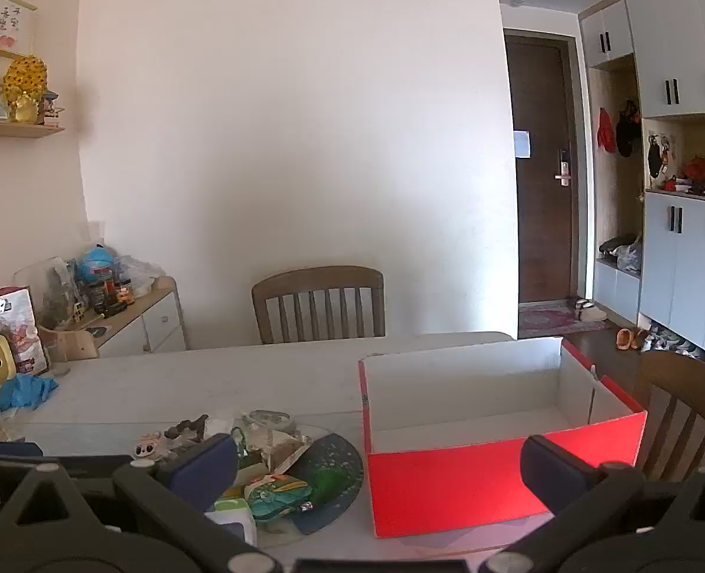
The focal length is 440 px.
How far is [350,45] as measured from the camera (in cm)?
140.4

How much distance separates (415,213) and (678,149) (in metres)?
2.066

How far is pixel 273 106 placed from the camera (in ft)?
4.772

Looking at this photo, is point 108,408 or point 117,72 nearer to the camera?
point 108,408

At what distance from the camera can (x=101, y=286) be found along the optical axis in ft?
4.414

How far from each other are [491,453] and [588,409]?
0.680ft

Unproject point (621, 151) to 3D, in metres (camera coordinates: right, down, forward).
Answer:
(1.988, -1.079, 2.749)

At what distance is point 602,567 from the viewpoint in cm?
4.5

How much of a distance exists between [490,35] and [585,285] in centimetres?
234.1

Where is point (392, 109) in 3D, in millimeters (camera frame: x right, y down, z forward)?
(133, -627, 1460)

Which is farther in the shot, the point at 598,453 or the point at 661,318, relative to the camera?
the point at 661,318

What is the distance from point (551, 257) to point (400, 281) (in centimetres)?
211.1

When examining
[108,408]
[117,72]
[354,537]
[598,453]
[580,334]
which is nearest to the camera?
[598,453]

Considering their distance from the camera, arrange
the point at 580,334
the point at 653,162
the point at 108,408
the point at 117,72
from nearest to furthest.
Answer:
the point at 108,408
the point at 117,72
the point at 653,162
the point at 580,334

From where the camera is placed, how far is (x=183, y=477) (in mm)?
95

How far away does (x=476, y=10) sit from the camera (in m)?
1.363

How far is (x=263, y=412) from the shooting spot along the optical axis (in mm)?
633

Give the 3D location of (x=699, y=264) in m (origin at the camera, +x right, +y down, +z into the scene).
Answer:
(1.838, -0.177, 1.807)

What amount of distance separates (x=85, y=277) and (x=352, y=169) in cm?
104.0

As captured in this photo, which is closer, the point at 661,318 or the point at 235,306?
the point at 235,306

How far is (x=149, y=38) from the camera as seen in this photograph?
54.00 inches

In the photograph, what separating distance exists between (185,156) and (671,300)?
2601mm

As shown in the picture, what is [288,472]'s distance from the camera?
507 mm
